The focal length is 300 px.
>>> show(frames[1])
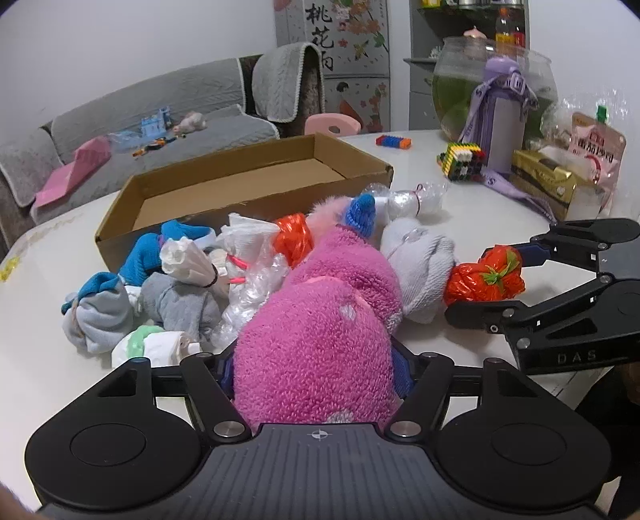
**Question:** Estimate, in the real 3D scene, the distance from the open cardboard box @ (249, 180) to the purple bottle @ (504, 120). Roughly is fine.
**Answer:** Looks like 0.40 meters.

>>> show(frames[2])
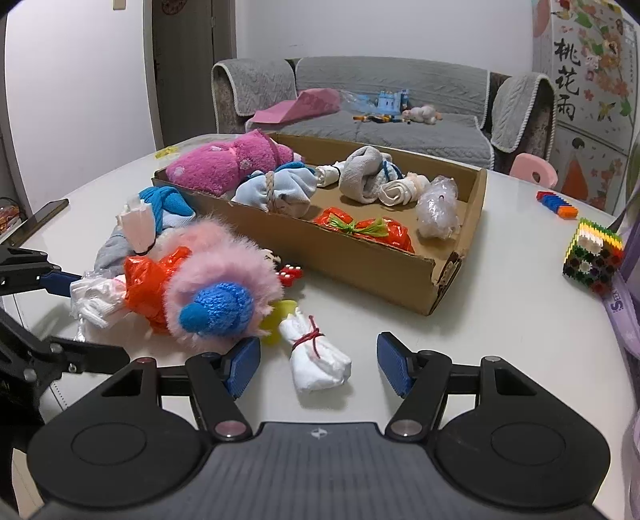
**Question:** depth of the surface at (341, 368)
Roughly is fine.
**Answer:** It's roughly 0.12 meters from the lens.

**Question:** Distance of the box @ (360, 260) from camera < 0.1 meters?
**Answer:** No.

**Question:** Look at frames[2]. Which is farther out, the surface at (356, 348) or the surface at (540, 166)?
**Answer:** Looks like the surface at (540, 166).

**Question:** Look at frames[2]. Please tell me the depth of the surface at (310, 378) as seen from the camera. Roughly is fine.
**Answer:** Approximately 0.13 meters.

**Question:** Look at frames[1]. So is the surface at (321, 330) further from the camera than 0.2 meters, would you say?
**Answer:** No.

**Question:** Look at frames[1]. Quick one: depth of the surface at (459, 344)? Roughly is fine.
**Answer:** That's 0.19 meters.

